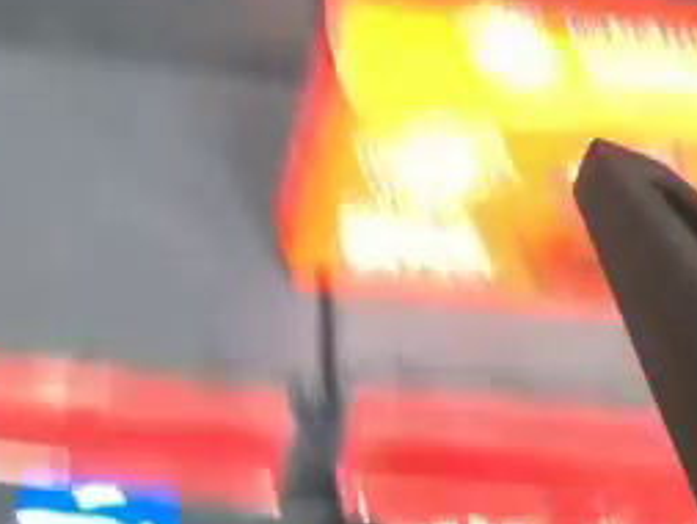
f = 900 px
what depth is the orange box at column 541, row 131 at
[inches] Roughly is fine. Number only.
10
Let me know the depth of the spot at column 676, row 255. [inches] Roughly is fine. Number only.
4
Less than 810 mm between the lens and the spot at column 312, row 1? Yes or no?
yes
